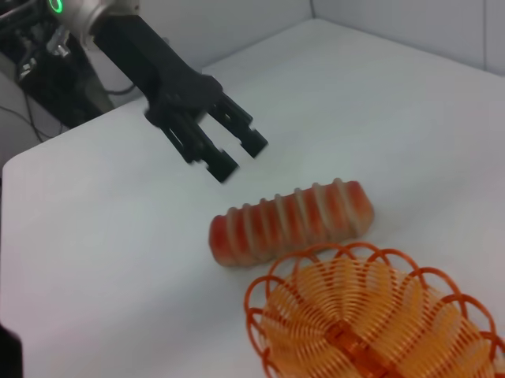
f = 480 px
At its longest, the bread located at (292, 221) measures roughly 16.4 cm.
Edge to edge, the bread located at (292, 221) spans 5.8 cm.
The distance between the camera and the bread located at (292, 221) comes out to 46.3 cm.
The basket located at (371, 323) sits 38.2 cm from the camera.
